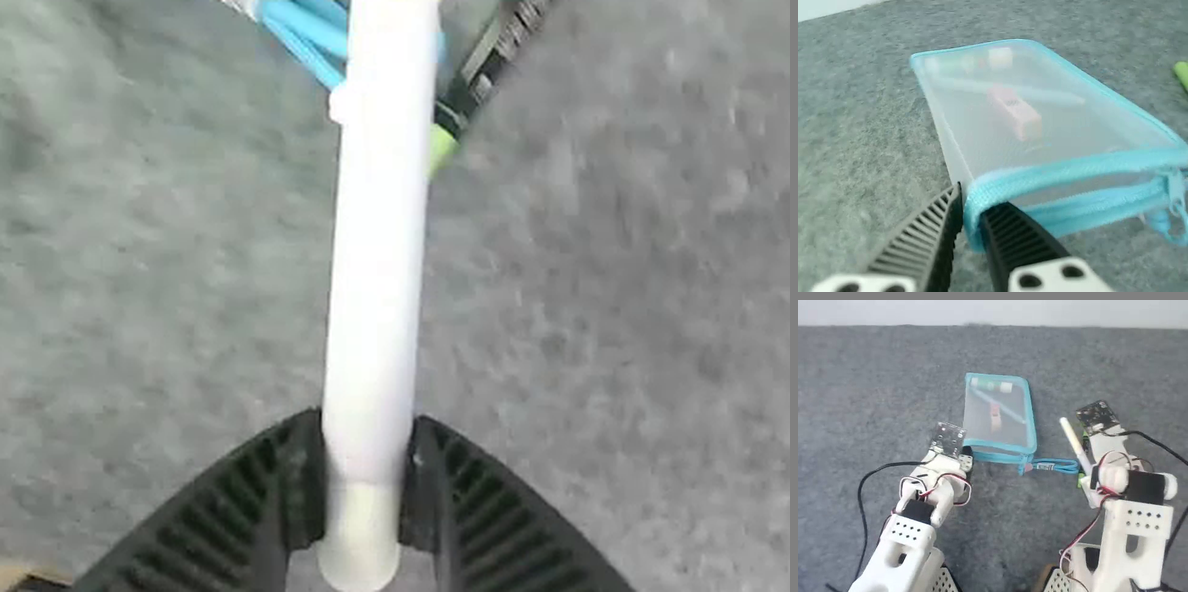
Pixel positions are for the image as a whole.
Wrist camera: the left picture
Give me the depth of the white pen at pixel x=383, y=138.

12.0 cm.

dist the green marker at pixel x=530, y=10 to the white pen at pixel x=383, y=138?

12.6 cm.

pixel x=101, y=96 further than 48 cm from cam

No.

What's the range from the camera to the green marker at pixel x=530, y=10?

22.8 cm.

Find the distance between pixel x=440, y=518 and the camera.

11.1 cm.

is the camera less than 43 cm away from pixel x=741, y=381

Yes.

